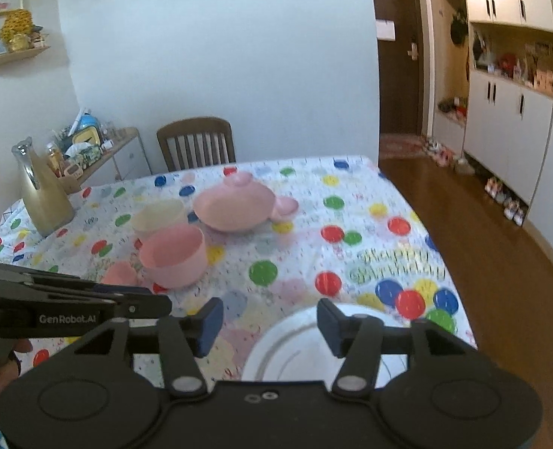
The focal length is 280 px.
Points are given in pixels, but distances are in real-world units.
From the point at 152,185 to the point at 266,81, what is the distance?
0.824 m

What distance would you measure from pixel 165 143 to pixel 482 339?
184.9cm

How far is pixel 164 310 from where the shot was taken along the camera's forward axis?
0.172 meters

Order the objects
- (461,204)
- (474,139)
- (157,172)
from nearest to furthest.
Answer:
(157,172) < (461,204) < (474,139)

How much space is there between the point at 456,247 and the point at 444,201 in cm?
53.9

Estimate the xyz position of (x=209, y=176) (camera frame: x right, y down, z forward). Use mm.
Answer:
(-182, -133, 741)

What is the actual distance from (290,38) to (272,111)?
0.393 m

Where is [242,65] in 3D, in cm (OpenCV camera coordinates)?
(-16.2, -77.3, 119.1)

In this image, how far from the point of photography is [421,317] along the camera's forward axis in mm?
323

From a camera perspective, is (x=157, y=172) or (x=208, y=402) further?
(x=157, y=172)

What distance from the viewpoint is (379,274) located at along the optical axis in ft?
1.301

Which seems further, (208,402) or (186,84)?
(186,84)

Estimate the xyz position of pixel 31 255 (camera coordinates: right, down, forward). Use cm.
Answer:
(-66.5, 7.4, 53.6)

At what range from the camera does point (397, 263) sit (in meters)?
0.409

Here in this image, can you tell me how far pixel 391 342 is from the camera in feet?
0.258

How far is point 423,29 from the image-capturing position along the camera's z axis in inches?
84.01

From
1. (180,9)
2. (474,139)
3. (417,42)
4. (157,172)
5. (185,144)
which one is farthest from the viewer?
(417,42)

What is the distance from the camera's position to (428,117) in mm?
2647

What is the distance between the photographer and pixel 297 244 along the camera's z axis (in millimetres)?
475

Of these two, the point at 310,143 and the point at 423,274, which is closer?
the point at 423,274

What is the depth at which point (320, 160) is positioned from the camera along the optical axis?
2.452 feet

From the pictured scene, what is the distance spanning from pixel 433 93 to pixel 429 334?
3247 mm

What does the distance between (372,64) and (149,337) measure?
4.813ft
